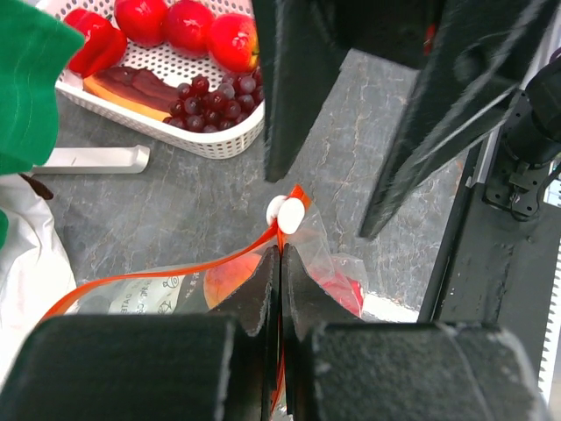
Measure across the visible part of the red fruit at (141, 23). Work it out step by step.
True size ≈ 6.2 cm
Edge pixels: (117, 23), (161, 23)
Size in the image = 161 − 117 = 44 px
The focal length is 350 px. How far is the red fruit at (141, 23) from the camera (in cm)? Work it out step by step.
Distance = focal length × true size / size in the image = 350 × 6.2 / 44 = 49.3 cm
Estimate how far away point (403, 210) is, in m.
0.439
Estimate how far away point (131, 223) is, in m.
0.433
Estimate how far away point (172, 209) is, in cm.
44.0
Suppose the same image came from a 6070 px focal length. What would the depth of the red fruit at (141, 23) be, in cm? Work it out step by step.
Distance = focal length × true size / size in the image = 6070 × 6.2 / 44 = 855.3 cm
